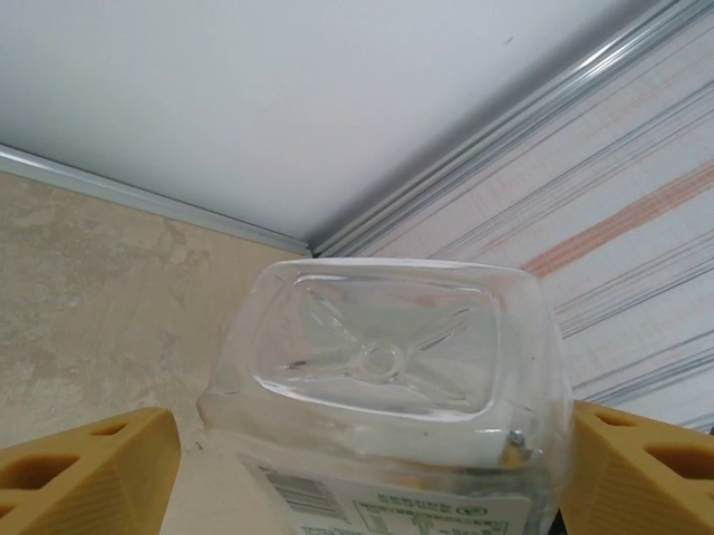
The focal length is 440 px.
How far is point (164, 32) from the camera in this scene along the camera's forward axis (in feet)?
1.655

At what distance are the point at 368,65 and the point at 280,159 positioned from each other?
219mm

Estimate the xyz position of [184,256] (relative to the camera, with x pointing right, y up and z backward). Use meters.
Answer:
(-0.242, 0.011, -0.625)

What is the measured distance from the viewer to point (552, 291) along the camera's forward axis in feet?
2.332

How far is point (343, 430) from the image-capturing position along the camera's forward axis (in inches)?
3.10

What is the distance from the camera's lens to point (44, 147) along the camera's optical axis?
575 mm

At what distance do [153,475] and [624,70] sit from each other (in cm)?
86.5

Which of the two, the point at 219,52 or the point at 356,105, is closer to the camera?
the point at 219,52

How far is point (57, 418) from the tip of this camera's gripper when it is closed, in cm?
41.4

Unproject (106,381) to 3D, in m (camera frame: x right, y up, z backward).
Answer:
(-0.252, -0.120, -0.442)

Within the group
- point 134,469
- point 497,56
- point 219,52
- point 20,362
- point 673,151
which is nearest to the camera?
point 134,469

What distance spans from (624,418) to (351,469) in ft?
0.168

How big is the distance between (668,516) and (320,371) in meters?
0.059

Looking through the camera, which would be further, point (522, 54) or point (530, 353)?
point (522, 54)

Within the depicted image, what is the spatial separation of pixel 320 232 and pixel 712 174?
69.9 cm

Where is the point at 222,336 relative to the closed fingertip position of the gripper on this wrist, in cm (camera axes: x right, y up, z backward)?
(-18.1, -6.5, -50.9)

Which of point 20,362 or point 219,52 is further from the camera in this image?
point 219,52

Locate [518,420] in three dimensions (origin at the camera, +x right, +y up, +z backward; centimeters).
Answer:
(2.9, -2.7, -7.4)

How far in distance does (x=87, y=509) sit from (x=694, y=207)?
2.581ft

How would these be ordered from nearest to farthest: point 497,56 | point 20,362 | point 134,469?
1. point 134,469
2. point 20,362
3. point 497,56

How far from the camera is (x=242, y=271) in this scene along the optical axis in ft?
2.329

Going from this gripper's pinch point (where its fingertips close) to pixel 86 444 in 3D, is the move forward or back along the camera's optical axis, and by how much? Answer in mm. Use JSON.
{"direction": "back", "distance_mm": 20}

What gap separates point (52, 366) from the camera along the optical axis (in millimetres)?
410

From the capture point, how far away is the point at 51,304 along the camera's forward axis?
1.444 ft

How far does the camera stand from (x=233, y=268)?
69.7 cm

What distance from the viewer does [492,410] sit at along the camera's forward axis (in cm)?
7.5

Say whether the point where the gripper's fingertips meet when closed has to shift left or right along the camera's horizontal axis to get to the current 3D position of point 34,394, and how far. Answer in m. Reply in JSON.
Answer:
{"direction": "left", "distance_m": 0.287}
